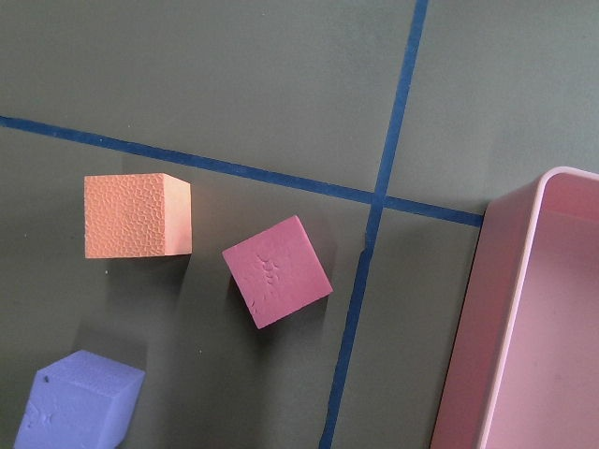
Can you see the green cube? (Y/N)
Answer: N
Point to the magenta cube.
Answer: <277, 283>
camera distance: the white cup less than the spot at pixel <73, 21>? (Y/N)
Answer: I don't see any white cup in this image.
